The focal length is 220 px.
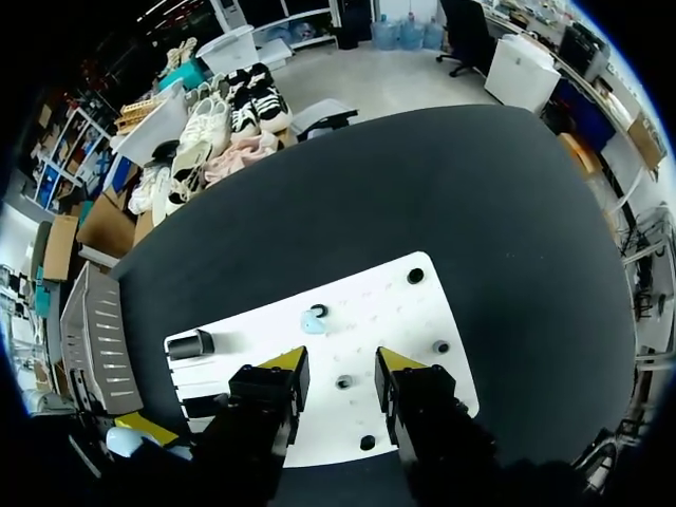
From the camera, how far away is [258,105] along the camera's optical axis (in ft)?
1.741

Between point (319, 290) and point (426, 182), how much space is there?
0.150 m

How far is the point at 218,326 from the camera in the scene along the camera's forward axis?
0.186 meters

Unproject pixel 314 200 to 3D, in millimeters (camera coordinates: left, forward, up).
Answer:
(28, 214, 65)

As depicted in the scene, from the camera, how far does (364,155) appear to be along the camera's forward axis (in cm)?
22.2

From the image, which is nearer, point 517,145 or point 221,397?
point 221,397

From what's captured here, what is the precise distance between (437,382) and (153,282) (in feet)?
1.085

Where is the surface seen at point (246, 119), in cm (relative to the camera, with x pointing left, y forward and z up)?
(30.0, 54.1, 45.5)

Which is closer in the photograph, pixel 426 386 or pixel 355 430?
pixel 426 386

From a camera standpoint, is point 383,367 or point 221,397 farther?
point 221,397

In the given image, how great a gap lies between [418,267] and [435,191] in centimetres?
8.5

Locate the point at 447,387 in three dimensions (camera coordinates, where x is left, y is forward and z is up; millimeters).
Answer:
(-42, 72, -49)

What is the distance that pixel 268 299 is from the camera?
7.62 inches

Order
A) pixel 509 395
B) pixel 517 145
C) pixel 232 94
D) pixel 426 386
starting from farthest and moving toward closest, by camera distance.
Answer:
pixel 232 94 → pixel 517 145 → pixel 509 395 → pixel 426 386

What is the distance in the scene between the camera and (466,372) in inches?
5.84

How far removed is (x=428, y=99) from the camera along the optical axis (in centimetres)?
123.7

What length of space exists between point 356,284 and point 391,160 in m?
0.140

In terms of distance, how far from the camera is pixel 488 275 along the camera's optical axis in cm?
17.3

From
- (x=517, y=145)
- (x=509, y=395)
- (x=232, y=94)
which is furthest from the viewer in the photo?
(x=232, y=94)

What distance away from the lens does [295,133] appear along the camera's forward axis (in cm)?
119.6

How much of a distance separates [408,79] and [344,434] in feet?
7.056

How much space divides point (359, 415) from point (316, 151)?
269 millimetres

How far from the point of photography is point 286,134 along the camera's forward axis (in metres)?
0.586
